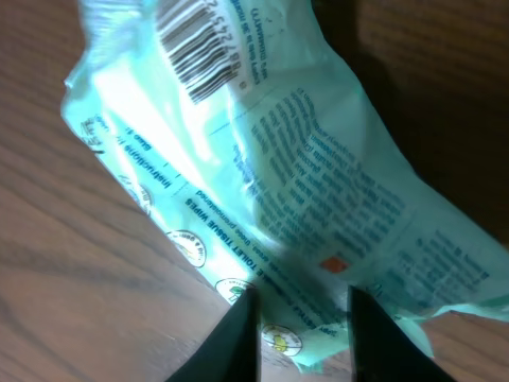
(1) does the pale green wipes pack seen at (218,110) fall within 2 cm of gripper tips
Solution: no
